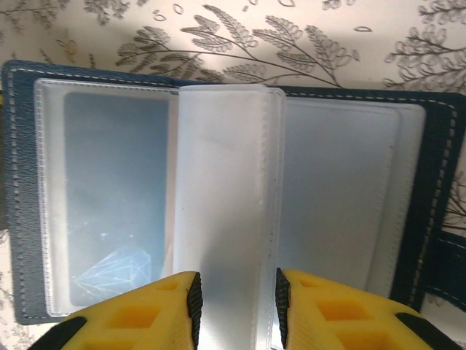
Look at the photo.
If each half of the frame held a separate inventory, which half's inventory, left or right, would contain the card holder at pixel (397, 149)? right
The card holder at pixel (397, 149) lands on which side, left or right, if the image is flipped top-to-bottom? right
